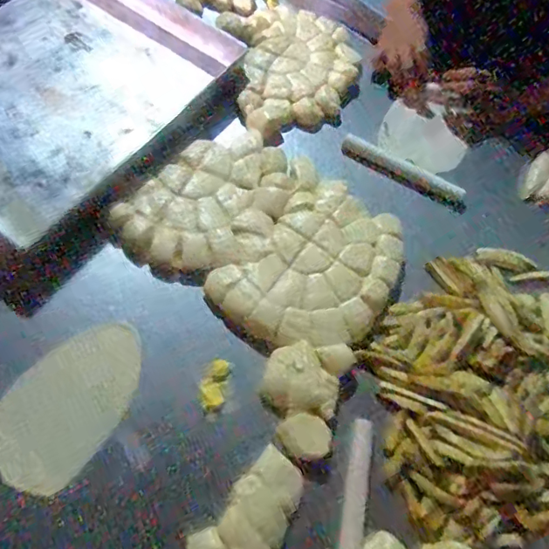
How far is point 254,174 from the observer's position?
706 mm

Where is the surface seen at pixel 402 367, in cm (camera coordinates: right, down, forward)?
(14.3, 10.2, 63.8)

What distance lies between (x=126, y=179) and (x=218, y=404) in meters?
0.299

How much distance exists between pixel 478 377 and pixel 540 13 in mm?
521

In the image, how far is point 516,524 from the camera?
58.4cm

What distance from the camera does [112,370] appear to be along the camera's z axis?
60.7 cm

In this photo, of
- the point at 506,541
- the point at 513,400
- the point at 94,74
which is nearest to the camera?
the point at 506,541

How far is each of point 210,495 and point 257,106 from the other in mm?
512

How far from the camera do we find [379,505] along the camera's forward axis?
589 millimetres

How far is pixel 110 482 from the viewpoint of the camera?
56.2 centimetres

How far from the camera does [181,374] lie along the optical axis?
61.5 cm

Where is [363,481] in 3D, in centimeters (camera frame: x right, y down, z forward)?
(8.9, 21.2, 59.9)

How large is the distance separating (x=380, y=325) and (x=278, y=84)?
0.386 m

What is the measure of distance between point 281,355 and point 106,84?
48.7 cm

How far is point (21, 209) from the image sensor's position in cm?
64.4

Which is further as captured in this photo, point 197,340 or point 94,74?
point 94,74

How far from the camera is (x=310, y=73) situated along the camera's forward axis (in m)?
0.787

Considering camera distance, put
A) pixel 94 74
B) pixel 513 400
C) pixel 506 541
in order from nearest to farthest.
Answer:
pixel 506 541 → pixel 513 400 → pixel 94 74

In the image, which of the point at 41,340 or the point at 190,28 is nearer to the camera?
the point at 41,340

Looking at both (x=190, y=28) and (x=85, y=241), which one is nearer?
(x=85, y=241)

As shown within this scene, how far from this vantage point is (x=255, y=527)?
55.0cm

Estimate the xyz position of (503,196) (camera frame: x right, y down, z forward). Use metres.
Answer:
(0.323, -0.117, 0.773)

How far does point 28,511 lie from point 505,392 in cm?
52.5
